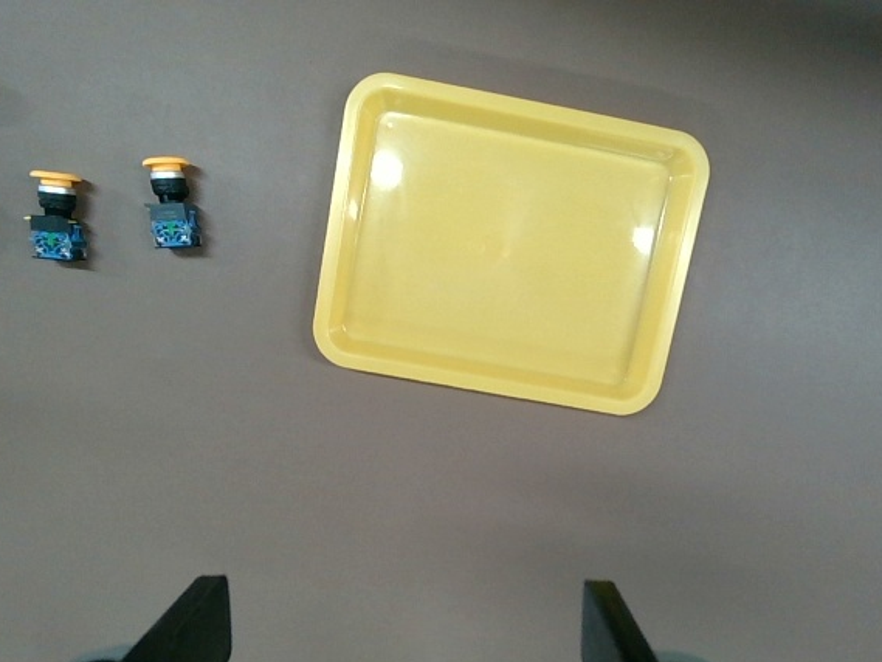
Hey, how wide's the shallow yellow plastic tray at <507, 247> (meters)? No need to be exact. 0.33 m
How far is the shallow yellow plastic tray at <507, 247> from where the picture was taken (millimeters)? 573 mm
